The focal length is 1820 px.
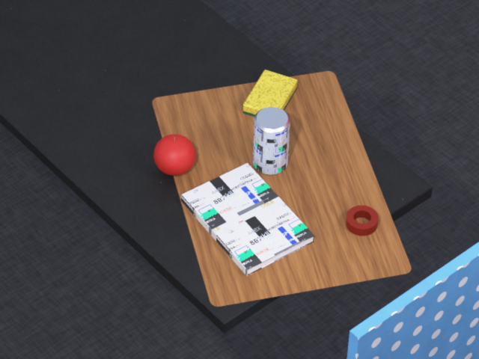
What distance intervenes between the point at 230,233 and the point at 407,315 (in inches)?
20.71

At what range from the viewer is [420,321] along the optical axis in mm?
2902

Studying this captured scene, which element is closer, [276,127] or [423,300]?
[423,300]

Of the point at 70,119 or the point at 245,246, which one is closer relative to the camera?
the point at 245,246

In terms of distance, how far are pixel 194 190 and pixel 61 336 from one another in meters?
1.007

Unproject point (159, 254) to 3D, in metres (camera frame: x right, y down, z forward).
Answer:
(-0.143, 0.135, 3.275)

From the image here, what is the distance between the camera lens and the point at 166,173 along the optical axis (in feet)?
11.091

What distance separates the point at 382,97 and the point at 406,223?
17.45 inches

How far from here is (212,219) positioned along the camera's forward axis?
3.310 meters

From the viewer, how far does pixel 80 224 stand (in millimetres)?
4480

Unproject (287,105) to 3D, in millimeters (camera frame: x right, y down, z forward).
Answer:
(92, -145, 3535)

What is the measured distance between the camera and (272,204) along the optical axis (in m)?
3.338

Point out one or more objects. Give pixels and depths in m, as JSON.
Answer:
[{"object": "sponge", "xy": [270, 93], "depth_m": 3.525}, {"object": "book", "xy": [247, 219], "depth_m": 3.312}]

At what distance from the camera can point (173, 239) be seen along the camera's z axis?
3.299 metres

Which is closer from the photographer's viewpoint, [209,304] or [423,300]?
[423,300]

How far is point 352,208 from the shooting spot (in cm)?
333.3

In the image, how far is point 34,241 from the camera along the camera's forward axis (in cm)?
443.9

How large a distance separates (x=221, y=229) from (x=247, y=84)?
1.301 feet
